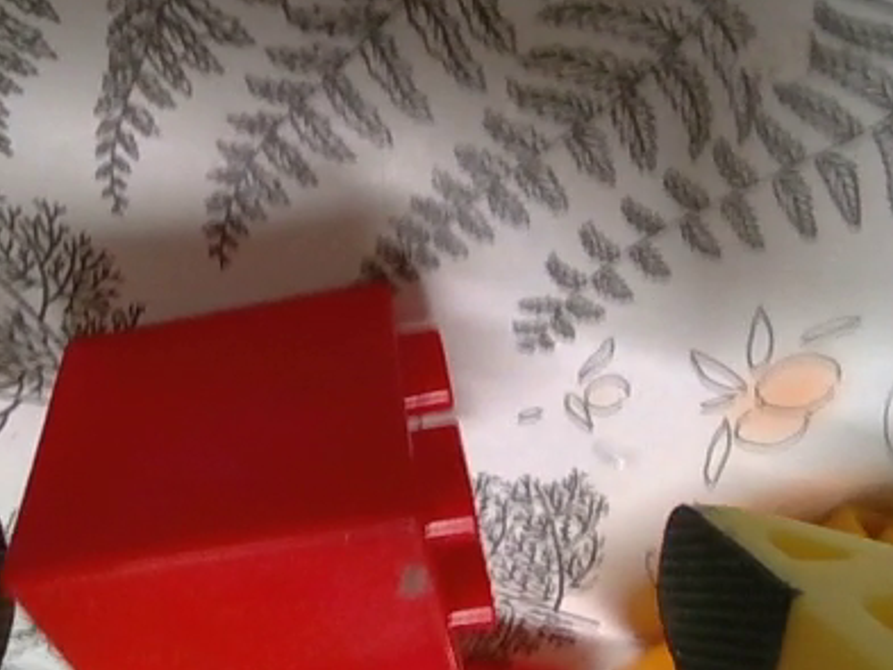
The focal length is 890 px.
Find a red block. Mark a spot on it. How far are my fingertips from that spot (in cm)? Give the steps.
Where the fingertips would meet: pixel (333, 550), depth ≈ 9.4 cm
Red block: pixel (246, 543), depth ≈ 7.7 cm
Forward = object depth - fingertip depth = 7.7 - 9.4 = -1.7 cm
Right of the fingertips ≈ -0.8 cm
Down from the fingertips ≈ -0.7 cm
Total distance = √(forward² + right² + down²) = √((-1.7)² + (-0.8)² + (-0.7)²) = 2.0 cm
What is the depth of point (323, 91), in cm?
8.6
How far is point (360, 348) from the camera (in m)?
0.092
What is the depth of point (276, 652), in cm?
8.6
